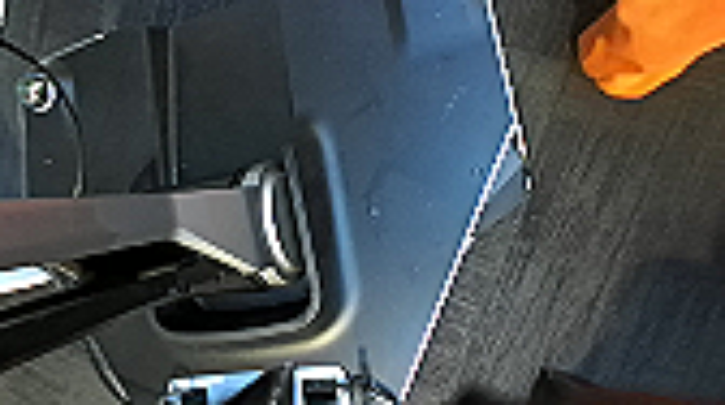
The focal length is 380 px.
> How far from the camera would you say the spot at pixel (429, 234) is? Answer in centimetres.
Approximately 39.1cm
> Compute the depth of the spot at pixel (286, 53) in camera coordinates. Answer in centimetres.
Approximately 44.7cm
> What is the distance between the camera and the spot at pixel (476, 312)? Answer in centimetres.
Approximately 67.7cm
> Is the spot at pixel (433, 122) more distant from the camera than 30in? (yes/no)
No
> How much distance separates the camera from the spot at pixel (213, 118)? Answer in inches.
Approximately 18.4in
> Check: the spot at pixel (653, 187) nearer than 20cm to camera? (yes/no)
No
